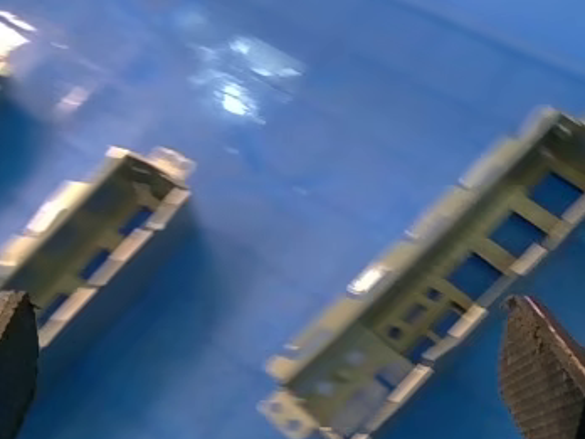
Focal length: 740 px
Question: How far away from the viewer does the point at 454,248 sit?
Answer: 23.5 cm.

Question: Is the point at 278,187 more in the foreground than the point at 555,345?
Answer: No.

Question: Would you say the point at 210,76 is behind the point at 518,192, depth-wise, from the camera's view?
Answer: Yes.

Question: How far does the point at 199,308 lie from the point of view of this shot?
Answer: 23.9 cm.

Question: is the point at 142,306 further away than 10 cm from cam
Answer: Yes.

